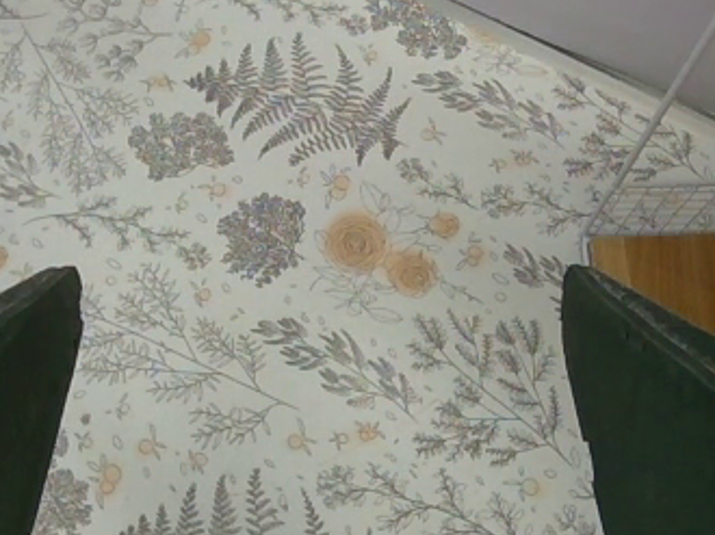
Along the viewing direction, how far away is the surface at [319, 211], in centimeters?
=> 54.6
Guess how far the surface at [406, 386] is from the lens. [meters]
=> 0.509
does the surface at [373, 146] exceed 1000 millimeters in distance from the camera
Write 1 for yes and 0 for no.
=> 0
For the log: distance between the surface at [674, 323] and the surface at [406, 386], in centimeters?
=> 39.8
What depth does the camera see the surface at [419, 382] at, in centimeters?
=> 50.9
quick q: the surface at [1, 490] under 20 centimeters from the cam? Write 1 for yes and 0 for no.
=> 1
